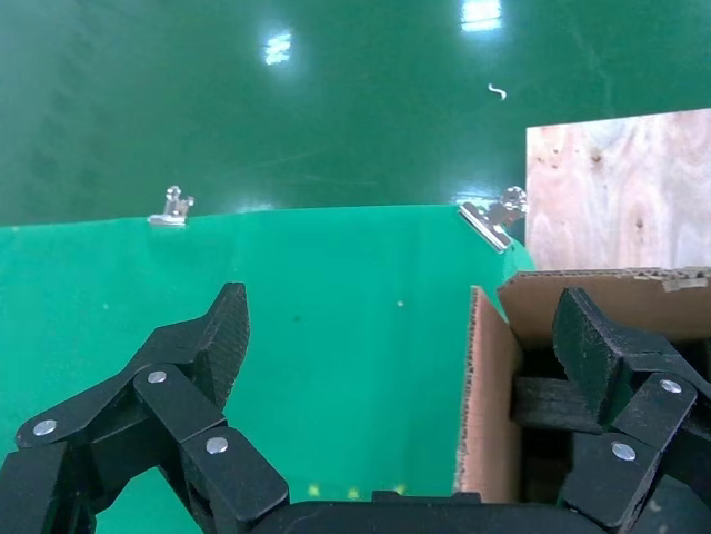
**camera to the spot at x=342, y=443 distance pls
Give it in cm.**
54.1 centimetres

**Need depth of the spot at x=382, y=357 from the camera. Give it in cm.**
54.8 centimetres

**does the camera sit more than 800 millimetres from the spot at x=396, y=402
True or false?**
false

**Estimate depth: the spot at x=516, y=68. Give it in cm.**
61.6 centimetres

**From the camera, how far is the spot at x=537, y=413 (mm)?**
433 millimetres

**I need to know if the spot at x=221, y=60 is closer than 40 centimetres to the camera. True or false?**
false

